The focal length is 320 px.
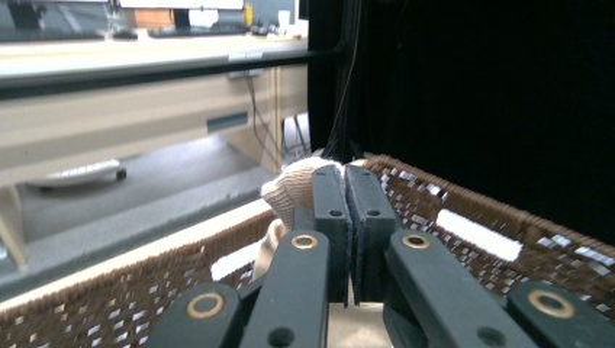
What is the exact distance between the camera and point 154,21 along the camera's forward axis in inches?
64.13

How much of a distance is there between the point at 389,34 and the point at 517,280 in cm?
138.1

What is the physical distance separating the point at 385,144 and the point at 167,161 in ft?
4.379

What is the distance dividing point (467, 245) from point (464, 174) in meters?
1.177

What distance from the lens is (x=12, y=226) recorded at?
1212 millimetres

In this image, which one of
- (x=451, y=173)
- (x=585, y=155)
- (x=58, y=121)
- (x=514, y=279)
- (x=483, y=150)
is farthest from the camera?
(x=451, y=173)

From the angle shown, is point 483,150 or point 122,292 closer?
point 122,292

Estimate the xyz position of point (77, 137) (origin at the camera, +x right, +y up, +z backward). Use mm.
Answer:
(-882, 143, -1196)

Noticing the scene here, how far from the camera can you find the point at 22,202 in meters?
1.564

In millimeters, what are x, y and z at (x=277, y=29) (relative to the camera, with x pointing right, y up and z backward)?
(-170, 817, -1772)

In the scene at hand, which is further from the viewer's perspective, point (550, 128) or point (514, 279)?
point (550, 128)

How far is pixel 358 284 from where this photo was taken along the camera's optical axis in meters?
0.084

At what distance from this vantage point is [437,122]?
4.621 ft

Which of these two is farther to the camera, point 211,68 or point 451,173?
point 451,173

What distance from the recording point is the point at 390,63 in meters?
1.504

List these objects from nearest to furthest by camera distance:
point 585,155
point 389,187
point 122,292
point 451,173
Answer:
1. point 122,292
2. point 389,187
3. point 585,155
4. point 451,173

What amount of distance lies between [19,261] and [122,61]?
0.856 meters

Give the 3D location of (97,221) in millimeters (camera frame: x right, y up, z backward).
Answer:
(-979, -219, -1457)

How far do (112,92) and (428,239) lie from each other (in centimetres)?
142.4

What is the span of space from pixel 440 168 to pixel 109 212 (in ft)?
5.229

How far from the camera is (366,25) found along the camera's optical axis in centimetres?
138.4

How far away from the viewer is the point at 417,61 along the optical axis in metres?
1.401

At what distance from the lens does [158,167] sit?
191.8 cm
